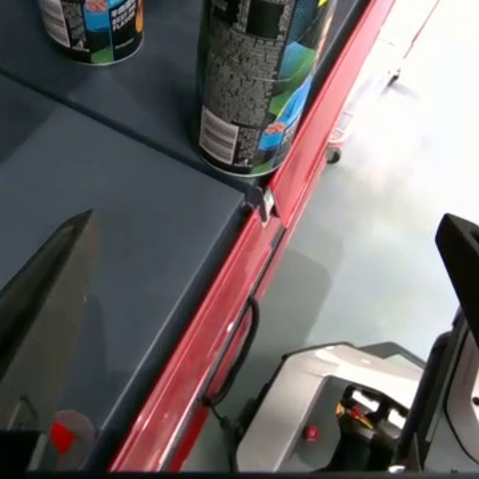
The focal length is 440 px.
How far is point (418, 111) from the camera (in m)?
1.736
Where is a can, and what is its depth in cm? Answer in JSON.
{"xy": [261, 37], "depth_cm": 19.8}
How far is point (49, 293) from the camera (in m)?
0.091
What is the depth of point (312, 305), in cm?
126.2
